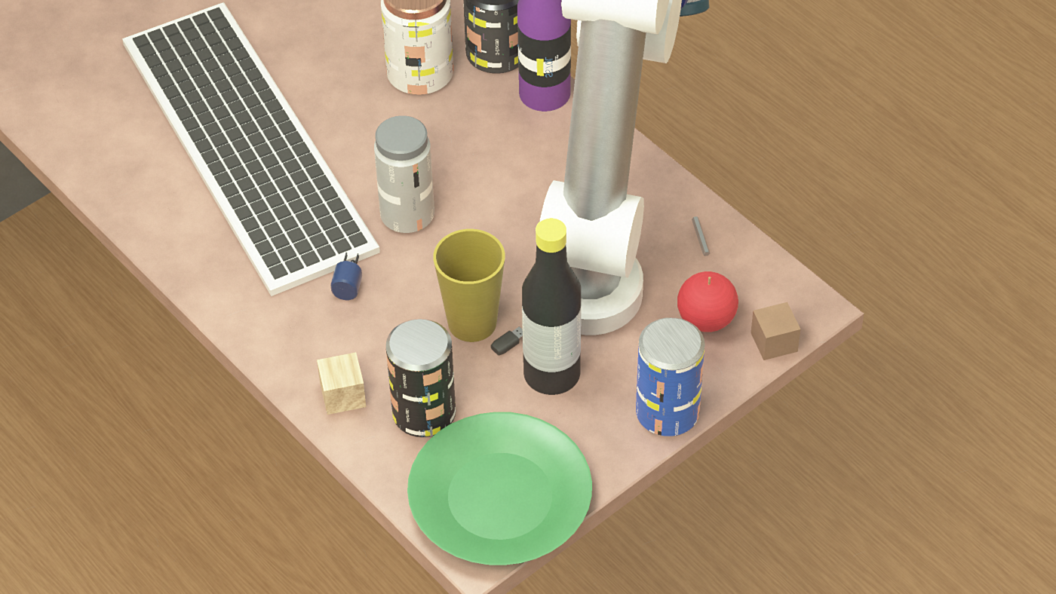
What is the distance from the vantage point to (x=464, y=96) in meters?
2.711

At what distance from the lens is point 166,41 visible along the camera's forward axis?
2.748 m

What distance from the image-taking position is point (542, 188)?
2.619 meters

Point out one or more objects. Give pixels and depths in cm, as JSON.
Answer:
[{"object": "can", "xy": [669, 376], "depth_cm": 231.9}, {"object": "plug", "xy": [346, 279], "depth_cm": 249.5}]

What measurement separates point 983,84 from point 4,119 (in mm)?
1694

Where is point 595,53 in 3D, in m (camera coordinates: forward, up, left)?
(2.306, 0.240, -0.067)

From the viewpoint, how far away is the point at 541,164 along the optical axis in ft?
8.668

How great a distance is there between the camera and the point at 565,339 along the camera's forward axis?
2371 mm

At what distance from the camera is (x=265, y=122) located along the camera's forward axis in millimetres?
2664

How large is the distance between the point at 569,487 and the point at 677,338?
7.35 inches

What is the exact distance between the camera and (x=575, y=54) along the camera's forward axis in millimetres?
3786

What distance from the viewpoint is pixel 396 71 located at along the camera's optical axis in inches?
105.85

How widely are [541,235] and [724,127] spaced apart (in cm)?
145.3

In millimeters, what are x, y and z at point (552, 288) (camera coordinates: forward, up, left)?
(2316, 9, -24)

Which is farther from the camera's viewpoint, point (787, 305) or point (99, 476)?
point (99, 476)

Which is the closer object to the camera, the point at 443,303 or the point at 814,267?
the point at 443,303

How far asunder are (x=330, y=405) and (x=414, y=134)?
0.307 meters

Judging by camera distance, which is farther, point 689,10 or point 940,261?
point 940,261
